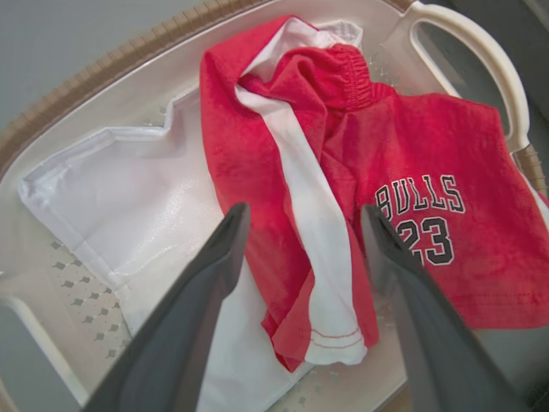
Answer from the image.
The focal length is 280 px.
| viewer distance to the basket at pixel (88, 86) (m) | 0.147 |
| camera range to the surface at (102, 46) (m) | 0.299 |
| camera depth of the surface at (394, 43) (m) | 0.185 |
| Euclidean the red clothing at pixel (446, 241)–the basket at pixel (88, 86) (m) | 0.226 |
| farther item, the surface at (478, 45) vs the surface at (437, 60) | surface at (437, 60) |
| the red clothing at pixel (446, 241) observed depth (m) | 0.169 |
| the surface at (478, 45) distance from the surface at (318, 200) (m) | 0.131 |
